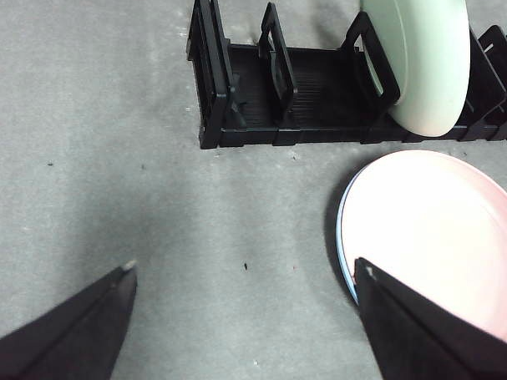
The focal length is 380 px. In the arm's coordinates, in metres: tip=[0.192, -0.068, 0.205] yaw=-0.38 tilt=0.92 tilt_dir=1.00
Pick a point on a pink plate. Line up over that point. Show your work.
Pink plate: pixel (424, 215)
Spot straight below the gripper: (188, 347)
Gap right in the picture ~ 0.229 m
Gap up in the picture ~ 0.128 m
Picture right, in the arm's axes = (cos(yaw), sin(yaw)) = (cos(-0.38), sin(-0.38)) = (0.929, -0.371)
Picture up, in the arm's axes = (-sin(yaw), cos(yaw)) = (0.371, 0.929)
Move = gap right * picture right + gap up * picture up = 0.229 * (0.929, -0.371) + 0.128 * (0.371, 0.929) = (0.260, 0.034) m
New position = tip + move = (0.192, -0.068) + (0.260, 0.034) = (0.452, -0.034) m
Distance to move = sqrt(0.260**2 + 0.034**2) = 0.262 m
Lined up before the move (within 0.02 m)? 0.262 >= 0.02, so no
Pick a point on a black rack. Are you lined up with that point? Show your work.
Black rack: pixel (270, 92)
Spot straight below the gripper: (188, 347)
Gap right in the picture ~ 0.065 m
Gap up in the picture ~ 0.240 m
Picture right, in the arm's axes = (cos(yaw), sin(yaw)) = (cos(-0.38), sin(-0.38)) = (0.929, -0.371)
Picture up, in the arm's axes = (-sin(yaw), cos(yaw)) = (0.371, 0.929)
Move = gap right * picture right + gap up * picture up = 0.065 * (0.929, -0.371) + 0.240 * (0.371, 0.929) = (0.149, 0.199) m
New position = tip + move = (0.192, -0.068) + (0.149, 0.199) = (0.341, 0.131) m
Distance to move = sqrt(0.149**2 + 0.199**2) = 0.249 m
Lined up (within 0.02 m)? 0.249 >= 0.02, so no
